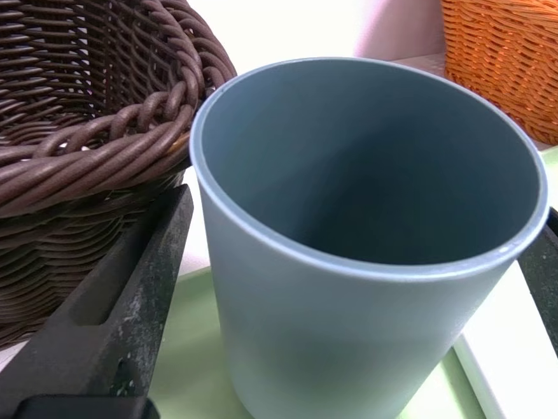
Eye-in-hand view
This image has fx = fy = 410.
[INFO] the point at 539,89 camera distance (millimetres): 255
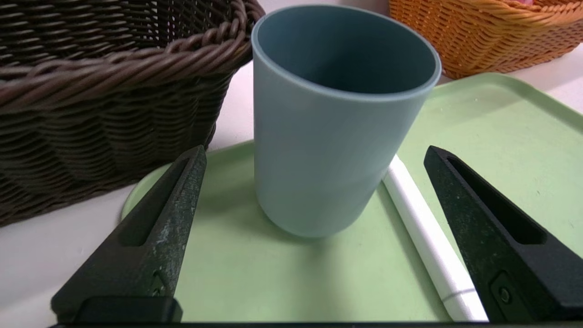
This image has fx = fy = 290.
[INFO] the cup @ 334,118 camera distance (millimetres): 95
